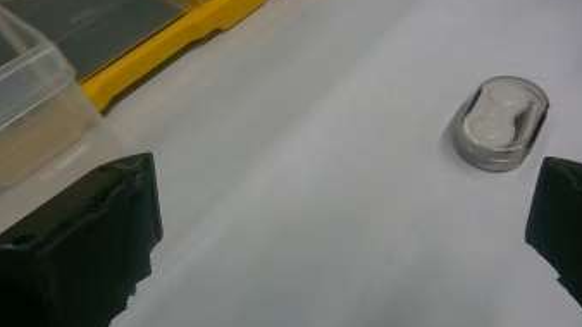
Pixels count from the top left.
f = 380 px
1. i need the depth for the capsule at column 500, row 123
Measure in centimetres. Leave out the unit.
20.8
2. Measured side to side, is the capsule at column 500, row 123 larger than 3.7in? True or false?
false
